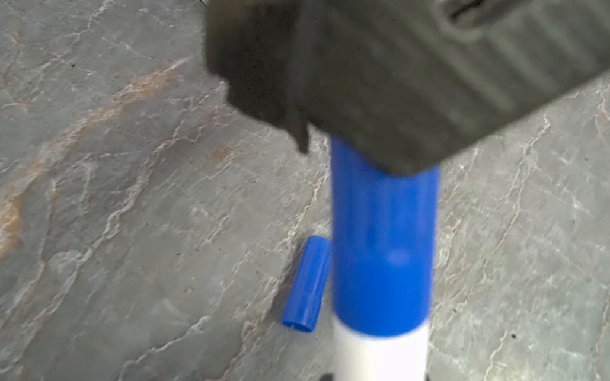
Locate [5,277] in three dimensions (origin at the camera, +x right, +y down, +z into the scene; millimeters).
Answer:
(-106, 29, 165)

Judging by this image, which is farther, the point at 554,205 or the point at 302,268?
the point at 554,205

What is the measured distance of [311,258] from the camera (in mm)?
166

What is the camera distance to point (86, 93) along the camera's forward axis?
198 millimetres

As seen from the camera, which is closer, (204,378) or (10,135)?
(204,378)

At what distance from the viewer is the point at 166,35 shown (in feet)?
0.712

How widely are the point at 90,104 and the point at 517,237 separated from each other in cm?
21.3

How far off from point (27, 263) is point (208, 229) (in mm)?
63

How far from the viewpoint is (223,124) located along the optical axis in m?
0.200

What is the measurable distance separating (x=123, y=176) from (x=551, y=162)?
0.222 m

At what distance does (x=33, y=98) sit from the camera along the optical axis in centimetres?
19.4

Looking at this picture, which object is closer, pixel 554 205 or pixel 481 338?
pixel 481 338

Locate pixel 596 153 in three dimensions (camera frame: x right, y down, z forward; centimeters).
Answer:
(17.9, -2.1, 22.2)

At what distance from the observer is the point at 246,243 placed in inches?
6.98

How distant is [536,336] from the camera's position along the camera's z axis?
0.571ft

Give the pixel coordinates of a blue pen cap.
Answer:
(382, 244)

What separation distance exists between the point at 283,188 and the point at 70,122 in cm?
9.6

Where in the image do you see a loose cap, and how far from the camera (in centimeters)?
[307,282], 16.2 centimeters

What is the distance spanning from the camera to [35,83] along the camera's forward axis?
7.77 inches
